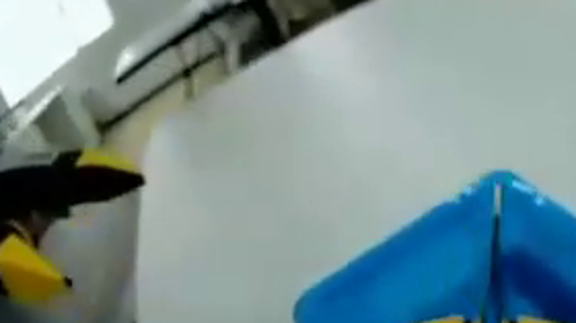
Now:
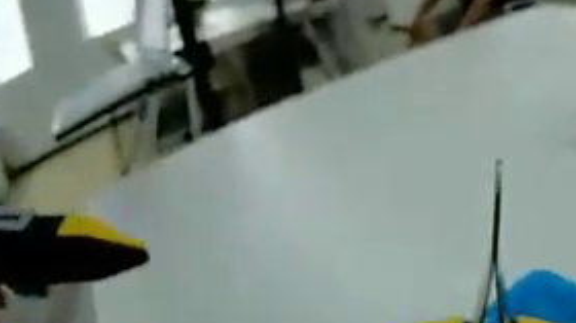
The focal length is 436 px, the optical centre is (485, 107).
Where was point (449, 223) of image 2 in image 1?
[462, 122]
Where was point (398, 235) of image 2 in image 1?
[410, 136]
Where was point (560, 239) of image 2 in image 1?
[570, 140]
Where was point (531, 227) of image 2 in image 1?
[543, 126]
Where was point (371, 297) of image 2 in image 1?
[369, 197]
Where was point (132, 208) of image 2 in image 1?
[187, 132]
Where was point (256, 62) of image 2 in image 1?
out of view
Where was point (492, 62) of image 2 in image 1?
out of view
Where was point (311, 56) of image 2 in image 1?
out of view
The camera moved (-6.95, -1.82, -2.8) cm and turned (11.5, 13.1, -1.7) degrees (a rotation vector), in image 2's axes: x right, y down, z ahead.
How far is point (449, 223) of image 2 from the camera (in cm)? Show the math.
In image 1: (462, 122)
Lens distortion: small
With the camera's turn undone = (462, 122) rotated by (-11.5, -13.1, 1.7) degrees = (355, 212)
Parallax in x = 355 − 449 = -94 px
Pixels from centre = 355 − 485 = -130 px
Depth = (focal length × move right − pixels from centre × move ahead) ÷ parallax = (436 × (-6.95) − (-130) × (-2.8)) ÷ (-94) = (-3030.2 − 364) ÷ (-94) = -3394.2 ÷ (-94) = 36.1 cm
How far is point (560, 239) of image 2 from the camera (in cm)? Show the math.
In image 1: (570, 140)
Lens distortion: too large to triangulate
Depth ≈ 32.6 cm
